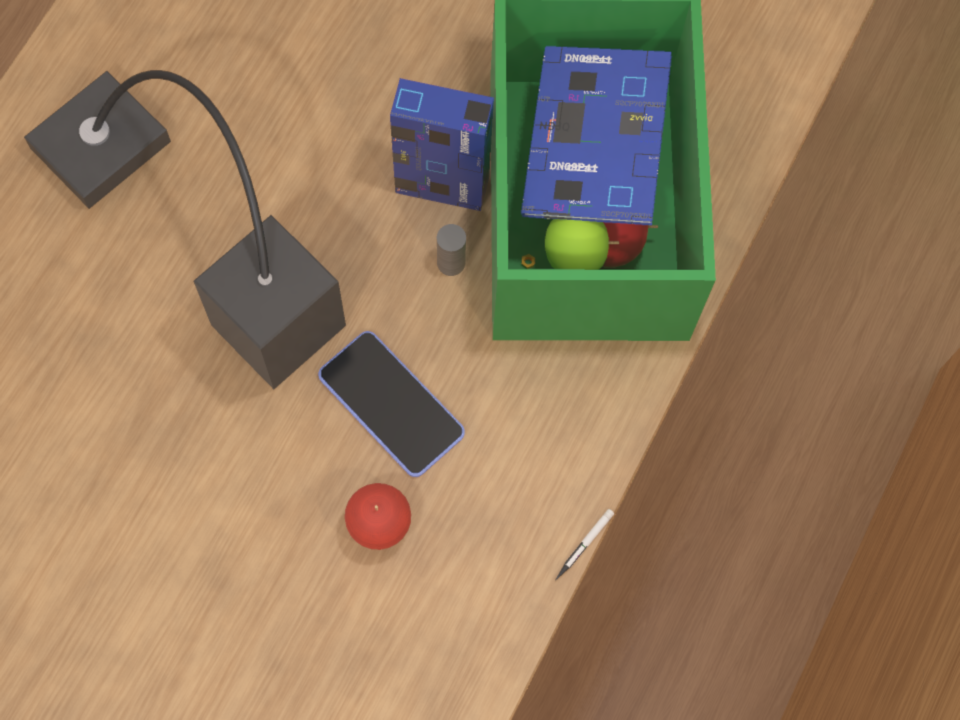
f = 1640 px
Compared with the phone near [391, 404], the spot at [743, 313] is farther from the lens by 1.05 meters.
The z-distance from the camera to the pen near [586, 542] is 1.59 meters.
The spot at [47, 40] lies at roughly 1.76 meters from the camera.
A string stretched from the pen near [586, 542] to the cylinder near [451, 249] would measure 0.32 meters.
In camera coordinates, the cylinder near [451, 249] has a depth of 1.62 meters.
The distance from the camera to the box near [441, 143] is 1.57 meters.
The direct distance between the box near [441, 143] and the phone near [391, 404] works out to 0.26 meters.
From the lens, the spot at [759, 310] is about 2.68 meters away.
